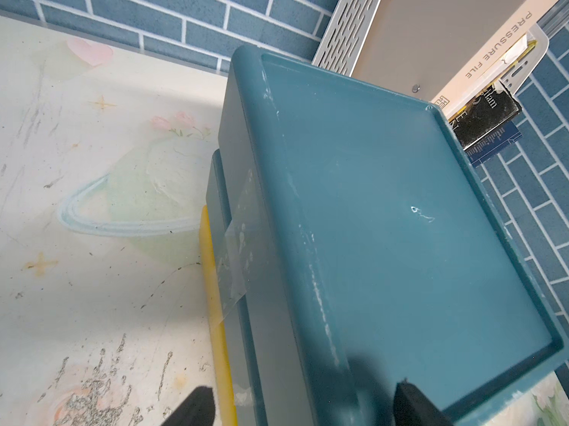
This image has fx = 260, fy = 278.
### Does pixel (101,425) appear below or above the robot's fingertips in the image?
below

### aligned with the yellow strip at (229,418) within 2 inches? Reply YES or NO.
NO

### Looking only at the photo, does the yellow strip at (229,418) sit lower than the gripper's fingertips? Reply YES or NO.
YES

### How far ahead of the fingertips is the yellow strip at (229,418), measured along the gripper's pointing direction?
6.3 centimeters

